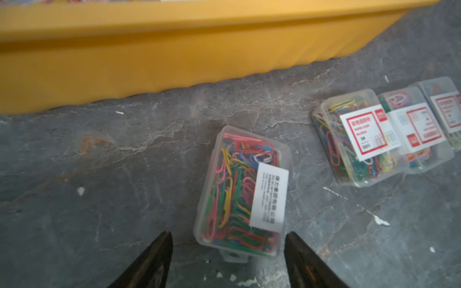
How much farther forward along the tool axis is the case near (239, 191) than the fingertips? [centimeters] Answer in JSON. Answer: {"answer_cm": 1.2}
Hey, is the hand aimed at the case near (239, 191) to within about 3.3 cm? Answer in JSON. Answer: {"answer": true}
